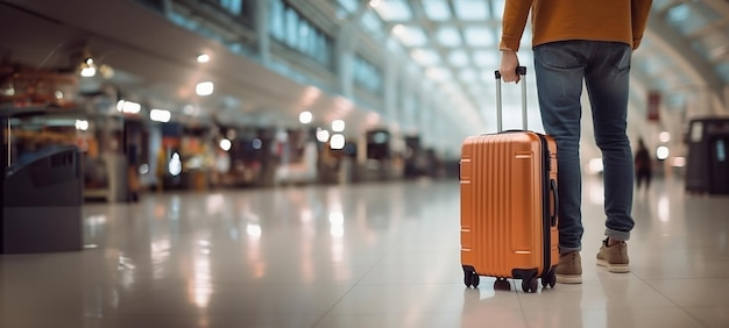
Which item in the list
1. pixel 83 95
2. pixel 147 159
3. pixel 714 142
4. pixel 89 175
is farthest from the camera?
pixel 147 159

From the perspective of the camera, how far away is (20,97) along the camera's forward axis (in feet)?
23.3

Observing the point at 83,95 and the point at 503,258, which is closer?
the point at 503,258

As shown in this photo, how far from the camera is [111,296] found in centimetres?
370

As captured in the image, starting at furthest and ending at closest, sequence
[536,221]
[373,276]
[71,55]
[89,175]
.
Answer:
[89,175] > [71,55] > [373,276] > [536,221]

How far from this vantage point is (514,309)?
3041 mm

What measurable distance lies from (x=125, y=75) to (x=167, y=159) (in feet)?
51.0

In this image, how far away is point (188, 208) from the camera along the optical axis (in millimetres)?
14398

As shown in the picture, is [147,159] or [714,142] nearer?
[714,142]

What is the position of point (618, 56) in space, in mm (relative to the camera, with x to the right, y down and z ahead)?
(1388, -588, 3857)

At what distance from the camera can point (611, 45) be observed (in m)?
3.82

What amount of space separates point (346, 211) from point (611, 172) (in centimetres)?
857

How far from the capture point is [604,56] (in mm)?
3820

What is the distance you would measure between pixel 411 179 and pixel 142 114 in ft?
124

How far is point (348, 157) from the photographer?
42.3 meters

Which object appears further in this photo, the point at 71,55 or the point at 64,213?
the point at 71,55

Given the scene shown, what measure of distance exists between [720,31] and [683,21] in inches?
24.0

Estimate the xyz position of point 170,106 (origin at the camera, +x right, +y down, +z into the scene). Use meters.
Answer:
(-5.49, -1.63, 20.02)

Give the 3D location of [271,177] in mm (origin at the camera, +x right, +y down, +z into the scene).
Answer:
(-4571, 661, 34906)

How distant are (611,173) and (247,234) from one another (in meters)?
4.60

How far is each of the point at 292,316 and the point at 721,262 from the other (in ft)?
9.74

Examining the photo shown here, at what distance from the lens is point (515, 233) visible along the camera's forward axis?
345 centimetres

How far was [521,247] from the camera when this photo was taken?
3.44 m
